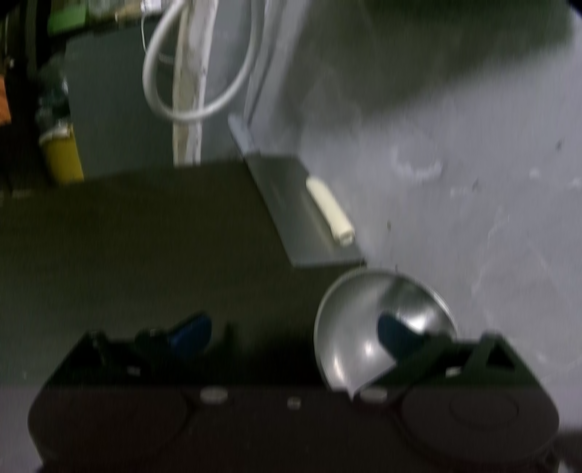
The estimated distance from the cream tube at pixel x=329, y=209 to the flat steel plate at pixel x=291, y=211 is 4.1 centimetres.
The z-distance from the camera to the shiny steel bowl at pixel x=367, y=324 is 18.8 centimetres.
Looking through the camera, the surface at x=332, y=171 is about 30.0 centimetres away.
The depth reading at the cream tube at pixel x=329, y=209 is 28.6 centimetres.
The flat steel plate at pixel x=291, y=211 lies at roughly 28.9 centimetres from the camera.
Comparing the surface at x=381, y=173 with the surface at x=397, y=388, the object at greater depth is the surface at x=381, y=173.
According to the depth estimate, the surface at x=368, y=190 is 25.5 centimetres from the camera.
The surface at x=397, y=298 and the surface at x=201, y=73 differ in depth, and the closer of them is the surface at x=397, y=298.
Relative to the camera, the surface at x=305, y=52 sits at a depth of 28.9 centimetres.
